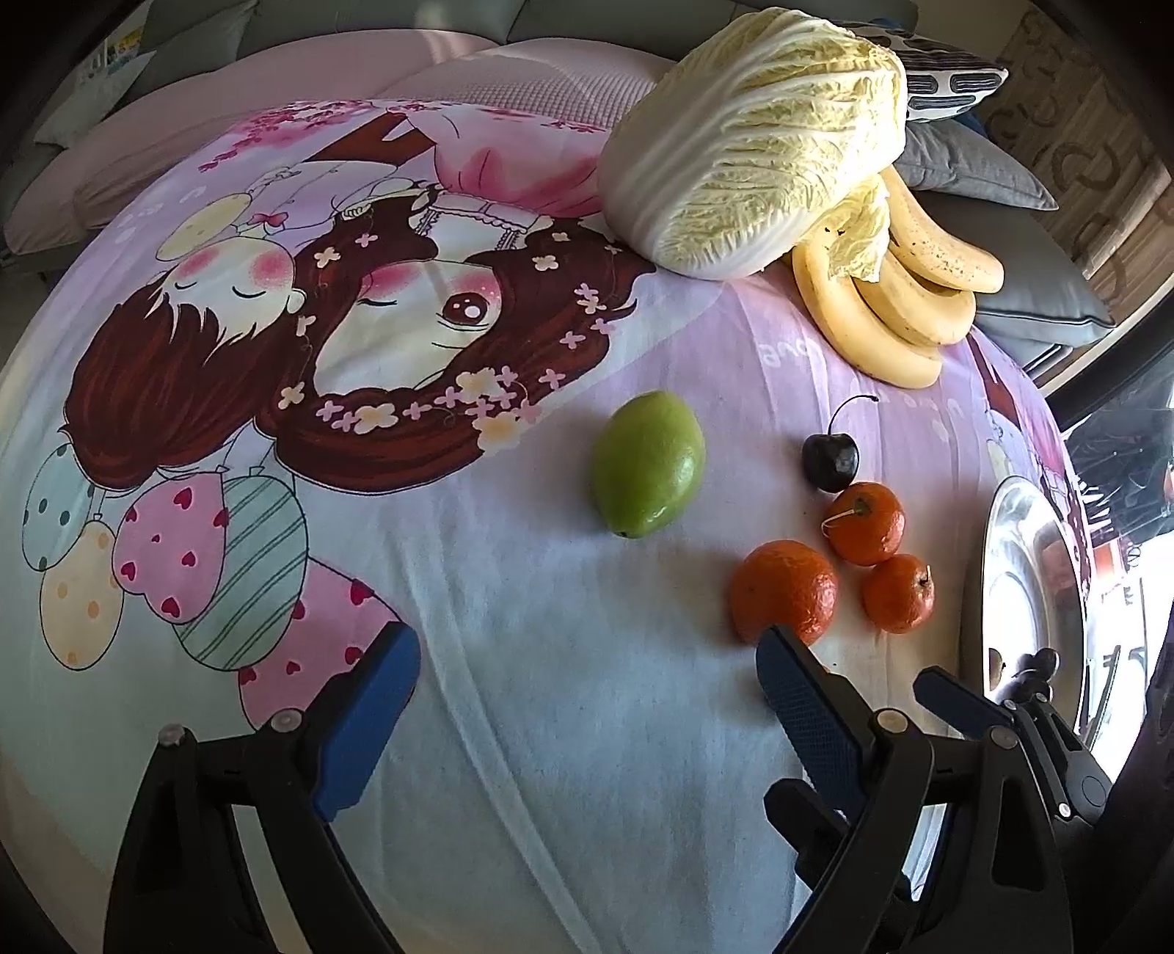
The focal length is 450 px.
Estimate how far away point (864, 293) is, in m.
0.20
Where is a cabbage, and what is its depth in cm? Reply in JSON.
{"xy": [764, 144], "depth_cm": 12.5}
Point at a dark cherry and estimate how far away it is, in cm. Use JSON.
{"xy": [829, 455], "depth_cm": 17.5}
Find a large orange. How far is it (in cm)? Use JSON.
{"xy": [784, 581], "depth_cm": 13.6}
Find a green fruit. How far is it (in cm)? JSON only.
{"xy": [650, 452], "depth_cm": 14.3}
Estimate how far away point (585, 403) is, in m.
0.17
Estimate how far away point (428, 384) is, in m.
0.17
